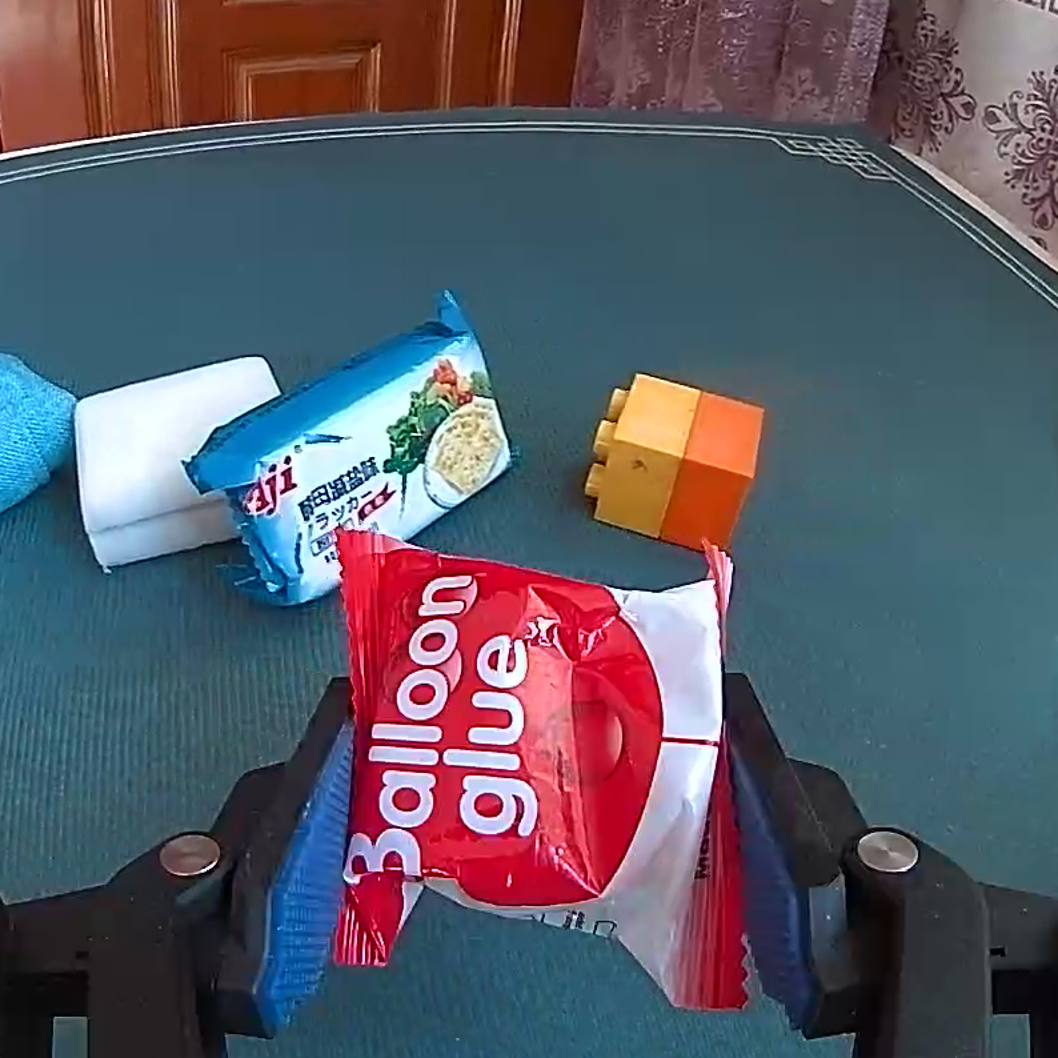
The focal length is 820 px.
If I poke the left side of the blue cracker packet located at 368,465, as seen in the image, does it move closer to the yellow-orange brick located at 681,459? yes
In the picture, if the white block located at 155,452 slid a little to the left, would the sideways gap between the white block located at 155,452 and the yellow-orange brick located at 681,459 widen? yes
